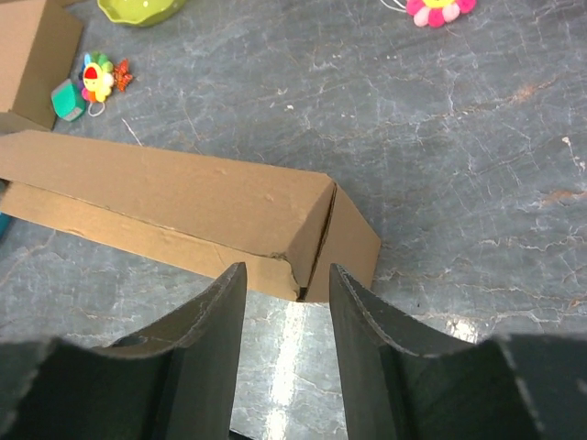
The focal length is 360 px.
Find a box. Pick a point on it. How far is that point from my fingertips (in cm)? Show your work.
Where the fingertips would meet: at (287, 271), depth ≈ 14.9 cm
Box: at (200, 214), depth ≈ 18.0 cm
Ahead = object depth - fingertip depth = 18.0 - 14.9 = 3.1 cm
Right of the fingertips ≈ -4.4 cm
Down from the fingertips ≈ -2.4 cm
Distance = sqrt(ahead^2 + right^2 + down^2) = sqrt(3.1^2 + (-4.4)^2 + (-2.4)^2) = 5.9 cm
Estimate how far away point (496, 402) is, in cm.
3.5
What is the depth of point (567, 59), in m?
0.316
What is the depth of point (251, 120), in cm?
42.2
